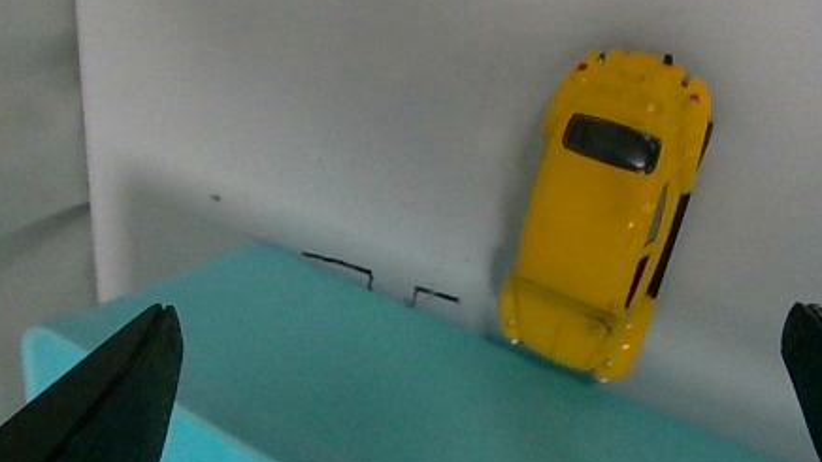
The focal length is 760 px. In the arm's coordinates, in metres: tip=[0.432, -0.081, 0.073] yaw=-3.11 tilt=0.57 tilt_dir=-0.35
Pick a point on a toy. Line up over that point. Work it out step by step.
Toy: pixel (626, 123)
Spot straight below the gripper: (673, 107)
Offset right in the picture ≈ -0.010 m
Offset up in the picture ≈ -0.005 m
Picture right, in the arm's axes = (cos(yaw), sin(yaw)) = (cos(-3.11), sin(-3.11)) = (-1.000, -0.032)
Picture up, in the arm's axes = (-sin(yaw), cos(yaw)) = (0.032, -1.000)
Move = offset right × picture right + offset up × picture up = -0.010 × (-1.000, -0.032) + (-0.005) × (0.032, -1.000) = (0.010, 0.005) m
Target = tip + move = (0.432, -0.081) + (0.010, 0.005) = (0.442, -0.076) m
Length of the move = √(0.010² + 0.005²) = 0.011 m
Lined up to begin with (within 0.02 m)? 0.011 < 0.02, so yes
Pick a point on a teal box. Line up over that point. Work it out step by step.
Teal box: pixel (359, 447)
Spot straight below the gripper: (673, 107)
Offset right in the picture ≈ -0.059 m
Offset up in the picture ≈ -0.093 m
Picture right, in the arm's axes = (cos(yaw), sin(yaw)) = (cos(-3.11), sin(-3.11)) = (-1.000, -0.032)
Picture up, in the arm's axes = (-sin(yaw), cos(yaw)) = (0.032, -1.000)
Move = offset right × picture right + offset up × picture up = -0.059 × (-1.000, -0.032) + (-0.093) × (0.032, -1.000) = (0.056, 0.095) m
Target = tip + move = (0.432, -0.081) + (0.056, 0.095) = (0.488, 0.014) m
Length of the move = √(0.056² + 0.095²) = 0.110 m
Lined up to begin with (within 0.02 m)? 0.110 ≥ 0.02, so no
